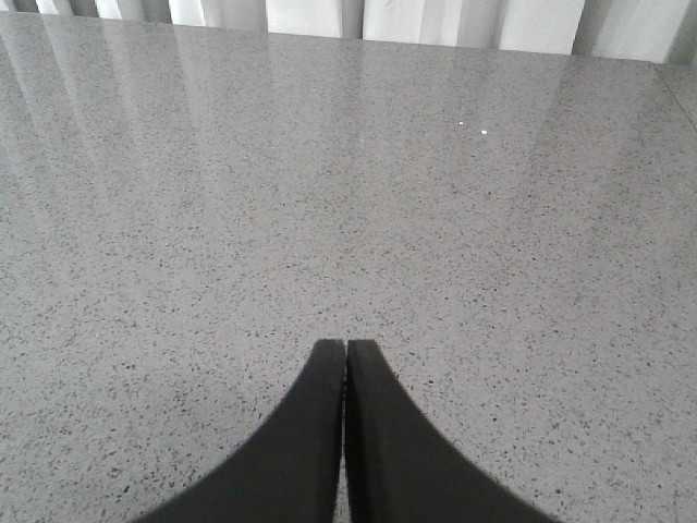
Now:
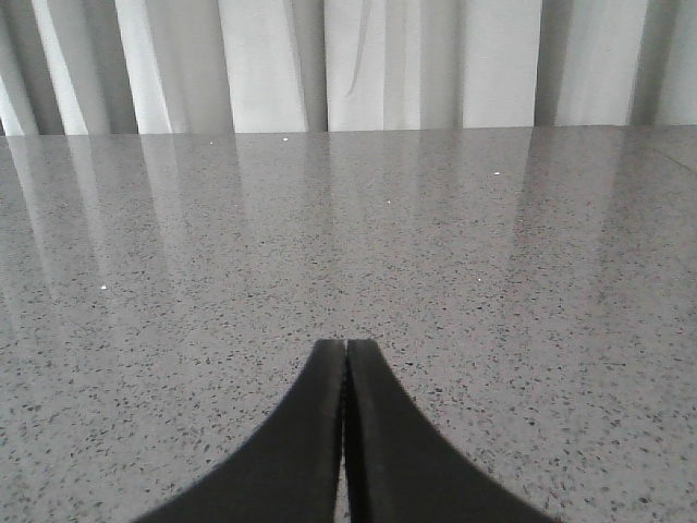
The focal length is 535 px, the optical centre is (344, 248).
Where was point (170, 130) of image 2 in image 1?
[203, 21]
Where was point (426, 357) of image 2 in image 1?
[425, 349]
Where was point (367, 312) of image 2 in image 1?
[383, 295]
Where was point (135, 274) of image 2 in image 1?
[191, 229]
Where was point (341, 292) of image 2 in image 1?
[363, 270]
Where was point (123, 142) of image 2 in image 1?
[158, 36]
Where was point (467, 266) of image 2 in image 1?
[473, 250]
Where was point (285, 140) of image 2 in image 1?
[319, 49]
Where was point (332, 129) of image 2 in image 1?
[367, 36]
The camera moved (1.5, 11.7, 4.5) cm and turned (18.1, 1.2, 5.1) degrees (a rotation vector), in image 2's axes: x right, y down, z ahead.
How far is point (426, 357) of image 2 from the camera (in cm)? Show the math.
Match in image 1: (425, 349)
Lens distortion: small
Corrected for the turn = (425, 349) rotated by (-18.1, -1.2, -5.1) degrees = (440, 533)
Shift in y = 533 - 357 = 176 px
Pixels from centre = 533 - 248 = 285 px
Depth = (focal length × move down - pixels from centre × move ahead) / shift = (535 × 11.7 - 285 × 4.5) / 176 = (6259.5 - 1282.5) / 176 = 4977 / 176 = 28.3 cm
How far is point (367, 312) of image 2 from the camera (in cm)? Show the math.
Match in image 1: (383, 295)
Lens distortion: small
Corrected for the turn = (383, 295) rotated by (-18.1, -1.2, -5.1) degrees = (387, 472)
Shift in y = 472 - 312 = 160 px
Pixels from centre = 472 - 248 = 224 px
Depth = (focal length × move down - pixels from centre × move ahead) / shift = (535 × 11.7 - 224 × 4.5) / 160 = (6259.5 - 1008) / 160 = 5251.5 / 160 = 32.8 cm
